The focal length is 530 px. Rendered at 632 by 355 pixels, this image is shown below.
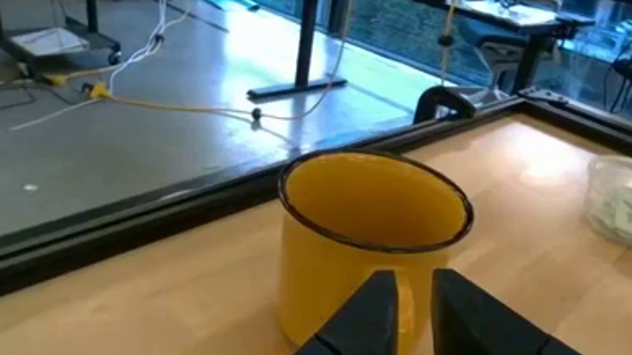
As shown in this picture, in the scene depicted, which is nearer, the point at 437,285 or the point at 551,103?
the point at 437,285

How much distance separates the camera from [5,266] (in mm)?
321

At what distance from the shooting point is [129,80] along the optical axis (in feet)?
8.879

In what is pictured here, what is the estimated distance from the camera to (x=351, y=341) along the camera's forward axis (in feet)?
0.231

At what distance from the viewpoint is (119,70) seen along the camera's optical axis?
279.7 cm

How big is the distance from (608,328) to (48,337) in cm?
36.8

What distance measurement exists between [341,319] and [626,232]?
49.0cm

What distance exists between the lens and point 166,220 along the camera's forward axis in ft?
1.290

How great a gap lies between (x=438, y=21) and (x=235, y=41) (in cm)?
134.1

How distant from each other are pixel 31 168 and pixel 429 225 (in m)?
1.889

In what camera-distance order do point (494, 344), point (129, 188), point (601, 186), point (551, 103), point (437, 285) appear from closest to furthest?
point (494, 344) < point (437, 285) < point (601, 186) < point (551, 103) < point (129, 188)

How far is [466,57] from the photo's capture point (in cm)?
316.3

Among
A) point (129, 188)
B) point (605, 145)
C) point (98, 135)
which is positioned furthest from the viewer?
point (98, 135)

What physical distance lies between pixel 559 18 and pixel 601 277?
6.159 feet

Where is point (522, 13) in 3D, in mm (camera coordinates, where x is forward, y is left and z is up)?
(1984, -789, 624)

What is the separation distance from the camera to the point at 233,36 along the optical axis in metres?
3.709

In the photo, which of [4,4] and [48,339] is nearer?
[48,339]

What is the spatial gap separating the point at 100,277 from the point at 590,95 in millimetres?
3226

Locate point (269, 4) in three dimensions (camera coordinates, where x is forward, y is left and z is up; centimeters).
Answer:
(412.5, 34.5, 132.2)

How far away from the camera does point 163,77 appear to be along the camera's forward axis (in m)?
2.802

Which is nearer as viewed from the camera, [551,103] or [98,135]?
[551,103]

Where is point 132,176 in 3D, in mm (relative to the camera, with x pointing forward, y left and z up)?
(1943, 653, 0)

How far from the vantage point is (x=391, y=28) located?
3577mm
